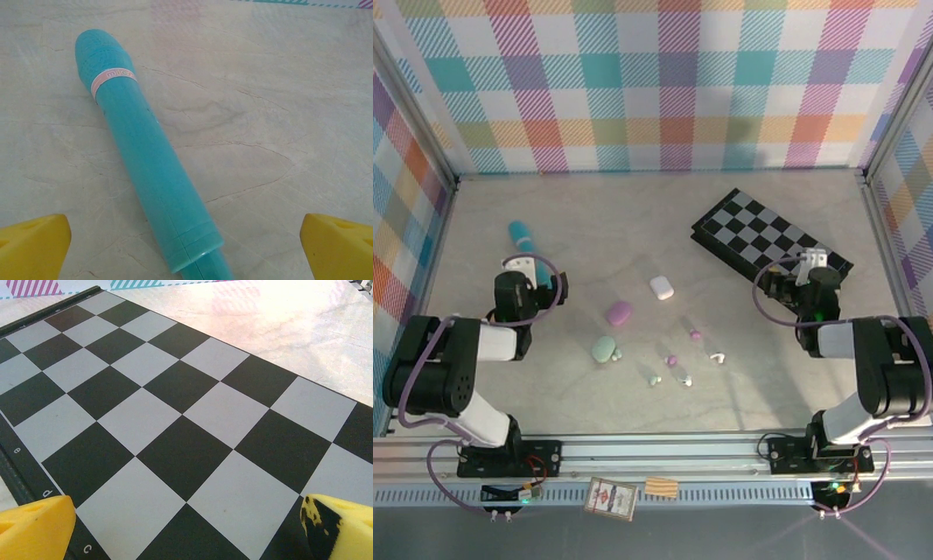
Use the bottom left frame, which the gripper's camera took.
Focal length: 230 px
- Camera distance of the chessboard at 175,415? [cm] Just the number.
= 14.9
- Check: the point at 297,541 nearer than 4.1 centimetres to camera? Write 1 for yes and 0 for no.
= 0
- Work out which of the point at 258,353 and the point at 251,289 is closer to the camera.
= point at 258,353
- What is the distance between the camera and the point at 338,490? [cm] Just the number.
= 11.3
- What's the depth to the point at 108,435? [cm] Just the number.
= 14.2
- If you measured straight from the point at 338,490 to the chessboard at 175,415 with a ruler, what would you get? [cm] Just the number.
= 9.8
